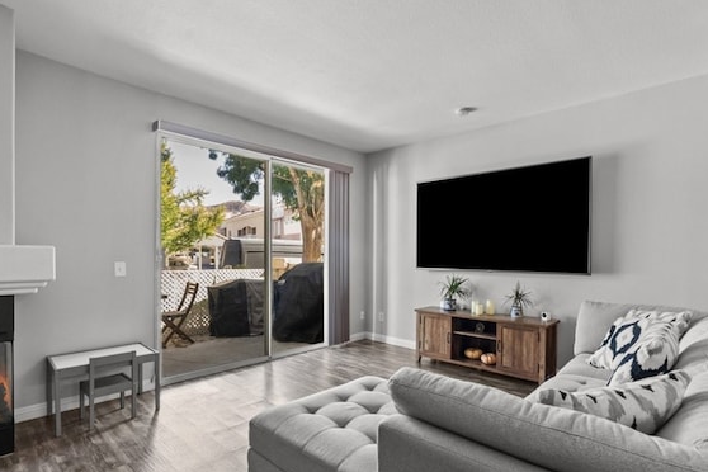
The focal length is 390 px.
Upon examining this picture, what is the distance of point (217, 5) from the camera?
7.33 feet

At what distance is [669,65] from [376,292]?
3.69 metres

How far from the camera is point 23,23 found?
249 centimetres

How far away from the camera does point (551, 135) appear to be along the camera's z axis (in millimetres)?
3734

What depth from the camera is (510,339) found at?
11.4 feet

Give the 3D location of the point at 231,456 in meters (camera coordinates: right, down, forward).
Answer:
(-0.69, 1.26, 2.21)

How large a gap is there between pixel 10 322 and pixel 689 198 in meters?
4.72

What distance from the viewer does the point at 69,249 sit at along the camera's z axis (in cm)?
296

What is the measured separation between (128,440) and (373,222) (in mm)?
3584

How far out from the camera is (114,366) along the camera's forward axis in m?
2.78

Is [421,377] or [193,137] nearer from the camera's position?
[421,377]

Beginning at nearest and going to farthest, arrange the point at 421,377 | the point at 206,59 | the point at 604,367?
the point at 421,377 < the point at 604,367 < the point at 206,59

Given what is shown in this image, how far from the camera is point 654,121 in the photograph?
3163mm

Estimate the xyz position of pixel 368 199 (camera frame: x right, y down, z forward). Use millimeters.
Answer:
(206, -485, 5341)

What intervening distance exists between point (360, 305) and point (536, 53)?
11.7 ft

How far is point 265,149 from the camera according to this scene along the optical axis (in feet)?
13.6

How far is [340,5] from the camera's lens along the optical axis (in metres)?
2.21

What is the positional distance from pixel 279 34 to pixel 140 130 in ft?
5.25

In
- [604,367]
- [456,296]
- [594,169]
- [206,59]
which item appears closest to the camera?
[604,367]

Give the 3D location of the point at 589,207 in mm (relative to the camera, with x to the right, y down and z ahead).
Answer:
(2025, -242, 3301)

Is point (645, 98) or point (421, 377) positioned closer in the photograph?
point (421, 377)

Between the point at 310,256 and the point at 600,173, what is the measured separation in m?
3.16

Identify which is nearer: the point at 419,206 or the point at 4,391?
the point at 4,391
